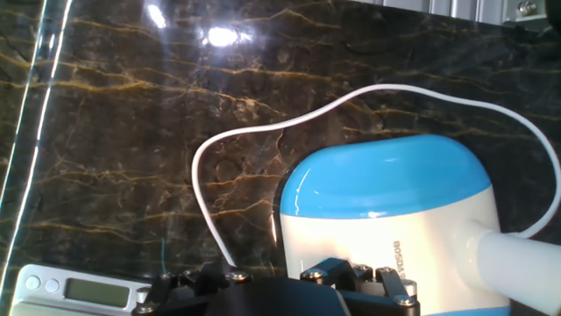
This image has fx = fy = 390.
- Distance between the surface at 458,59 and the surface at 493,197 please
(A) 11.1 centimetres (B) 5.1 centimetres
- A
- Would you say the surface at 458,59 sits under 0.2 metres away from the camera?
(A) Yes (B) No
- B
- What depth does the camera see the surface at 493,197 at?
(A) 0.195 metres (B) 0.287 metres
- B
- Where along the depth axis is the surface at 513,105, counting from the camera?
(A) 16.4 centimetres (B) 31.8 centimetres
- B
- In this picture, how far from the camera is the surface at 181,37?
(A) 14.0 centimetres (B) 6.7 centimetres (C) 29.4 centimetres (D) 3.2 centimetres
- C
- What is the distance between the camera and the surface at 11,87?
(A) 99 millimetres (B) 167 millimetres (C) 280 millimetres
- C
